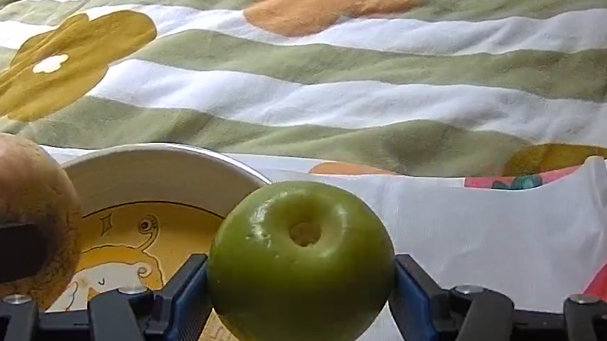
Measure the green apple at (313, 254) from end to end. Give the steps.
Real size ≈ 4.5 cm
Edges: (234, 335), (365, 203)
Apparent size = sqrt((365 - 234)^2 + (335 - 203)^2) = 186 px
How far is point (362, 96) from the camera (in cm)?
58.5
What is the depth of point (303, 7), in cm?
71.0
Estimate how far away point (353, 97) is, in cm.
58.8
